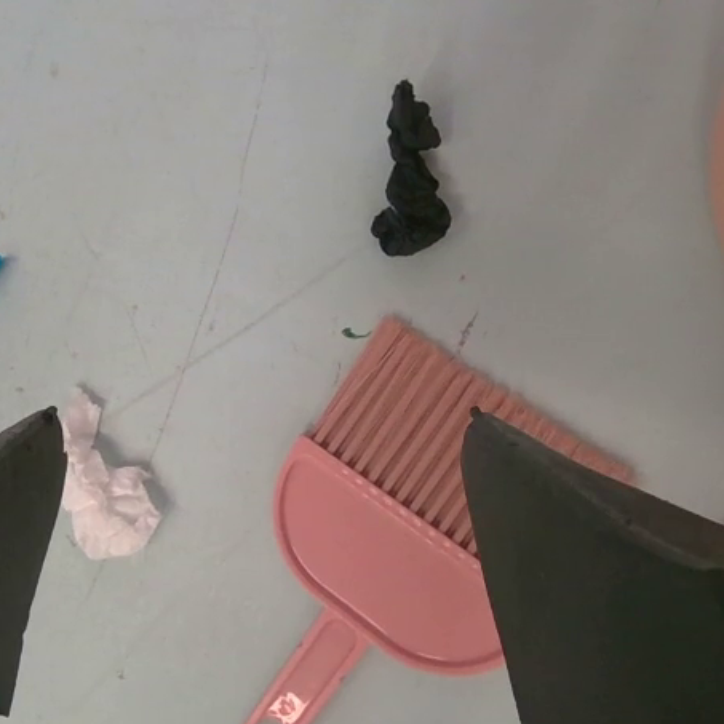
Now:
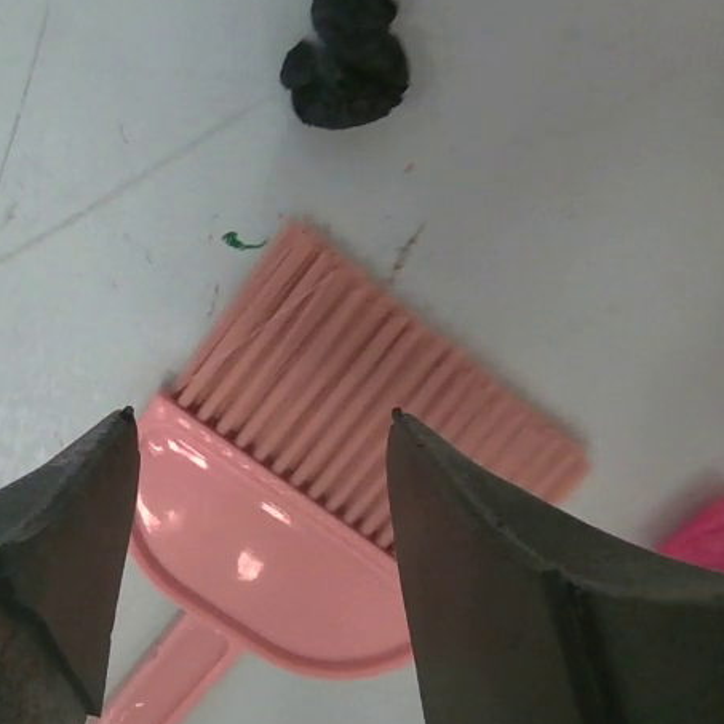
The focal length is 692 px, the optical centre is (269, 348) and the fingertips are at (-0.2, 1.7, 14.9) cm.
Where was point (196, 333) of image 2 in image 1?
[327, 396]
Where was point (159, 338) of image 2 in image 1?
[302, 400]
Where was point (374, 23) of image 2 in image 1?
[424, 192]
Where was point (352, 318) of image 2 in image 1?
[430, 376]
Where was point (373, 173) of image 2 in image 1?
[437, 283]
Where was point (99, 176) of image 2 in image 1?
[264, 300]
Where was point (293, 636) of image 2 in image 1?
[407, 635]
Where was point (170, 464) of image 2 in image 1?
[309, 486]
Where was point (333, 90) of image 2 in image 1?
[400, 230]
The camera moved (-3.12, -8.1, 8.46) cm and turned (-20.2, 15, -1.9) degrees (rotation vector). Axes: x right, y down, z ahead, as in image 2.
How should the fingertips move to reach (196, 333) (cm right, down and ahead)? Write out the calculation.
Match in image 1: (327, 396)
Lens distortion: small
Corrected for the turn = (327, 396) rotated by (20.2, -15, 1.9) degrees = (144, 143)
Disparity in y = 143 - 333 = -190 px
Pixels from centre = 143 - 348 = -205 px
Depth = (focal length × move down - pixels from centre × move ahead) / disparity = (692 × (-8.1) - (-205) × 8.46) / (-190) = (-5605.2 - (-1734.3)) / (-190) = -3870.9 / (-190) = 20.4 cm
Right of the camera = (x - centre x) × depth / focal length = (196 - 269) × 20.4 / 692 = -2.2 cm
Down from the camera = (y - centre y) × depth / focal length = (333 - 348) × 20.4 / 692 = -0.4 cm
Offset = (right, down, depth) - fingertips = (-2.2, -0.4, 20.4) - (-0.2, 1.7, 14.9) = (-2.0, -2.1, 5.5) cm
Would the fingertips close on that exact spot? no
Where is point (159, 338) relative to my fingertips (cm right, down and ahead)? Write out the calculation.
Match in image 1: (302, 400)
Lens distortion: small
Corrected for the turn = (302, 400) rotated by (20.2, -15, 1.9) degrees = (117, 146)
Disparity in y = 146 - 338 = -192 px
Pixels from centre = 146 - 348 = -202 px
Depth = (focal length × move down - pixels from centre × move ahead) / disparity = (692 × (-8.1) - (-202) × 8.46) / (-192) = (-5605.2 - (-1708.92)) / (-192) = -3896.28 / (-192) = 20.3 cm
Right of the camera = (x - centre x) × depth / focal length = (159 - 269) × 20.3 / 692 = -3.2 cm
Down from the camera = (y - centre y) × depth / focal length = (338 - 348) × 20.3 / 692 = -0.3 cm
Offset = (right, down, depth) - fingertips = (-3.2, -0.3, 20.3) - (-0.2, 1.7, 14.9) = (-3.0, -2.0, 5.4) cm
Would the fingertips close on that exact spot? no
